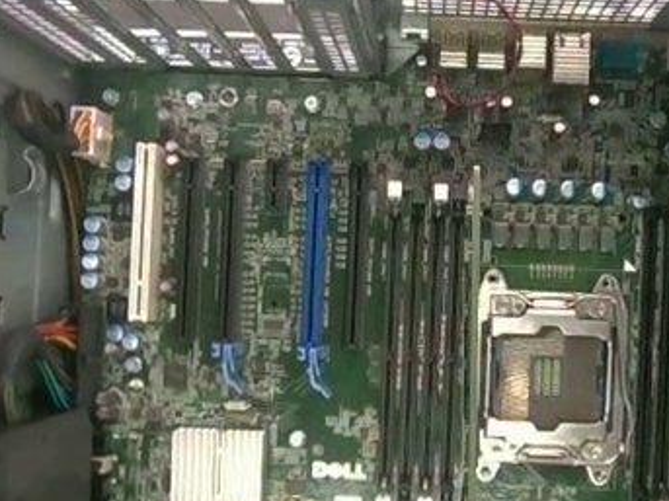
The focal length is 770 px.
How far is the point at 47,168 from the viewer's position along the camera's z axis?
14.93 inches

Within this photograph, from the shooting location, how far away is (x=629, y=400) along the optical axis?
1.176ft

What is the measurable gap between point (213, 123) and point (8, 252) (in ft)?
0.37

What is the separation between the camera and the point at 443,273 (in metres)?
0.37

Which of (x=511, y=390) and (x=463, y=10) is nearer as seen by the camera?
(x=463, y=10)

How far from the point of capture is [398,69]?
38.4cm

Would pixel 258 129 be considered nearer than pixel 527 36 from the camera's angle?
No

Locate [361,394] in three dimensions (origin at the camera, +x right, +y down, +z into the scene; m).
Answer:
(0.014, 0.071, 0.378)

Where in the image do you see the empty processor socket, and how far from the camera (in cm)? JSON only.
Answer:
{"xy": [550, 381], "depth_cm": 36.3}

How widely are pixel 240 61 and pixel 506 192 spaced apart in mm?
141

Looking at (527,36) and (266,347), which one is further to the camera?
(266,347)

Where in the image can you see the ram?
(472, 357)

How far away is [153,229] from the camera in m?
0.38

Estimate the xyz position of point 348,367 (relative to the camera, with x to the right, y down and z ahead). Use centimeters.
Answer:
(0.7, 5.8, 37.9)

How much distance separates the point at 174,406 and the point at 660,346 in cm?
24.1

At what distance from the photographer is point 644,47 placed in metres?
0.35

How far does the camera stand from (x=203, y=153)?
1.293 ft

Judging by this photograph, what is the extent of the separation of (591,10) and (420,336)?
16.9 centimetres

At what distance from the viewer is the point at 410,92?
38.3cm
